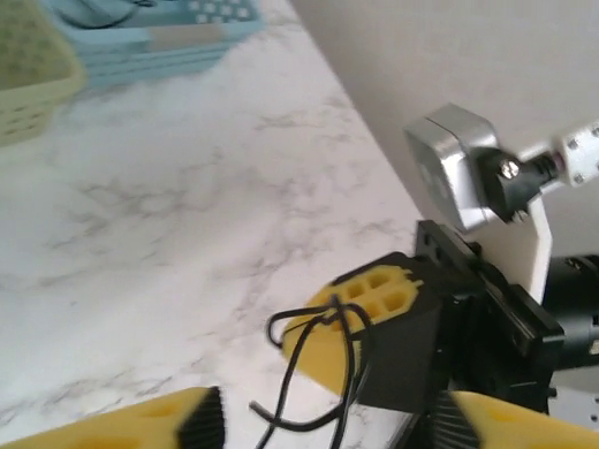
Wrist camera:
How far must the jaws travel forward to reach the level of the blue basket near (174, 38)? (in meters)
0.325 meters
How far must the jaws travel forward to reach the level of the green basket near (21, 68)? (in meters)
0.277 meters
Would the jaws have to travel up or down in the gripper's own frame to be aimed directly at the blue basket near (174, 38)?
Up
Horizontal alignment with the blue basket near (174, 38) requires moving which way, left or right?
Left
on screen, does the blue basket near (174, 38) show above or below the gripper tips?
Above
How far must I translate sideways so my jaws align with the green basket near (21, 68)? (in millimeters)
226 millimeters to the left
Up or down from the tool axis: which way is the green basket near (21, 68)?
Up
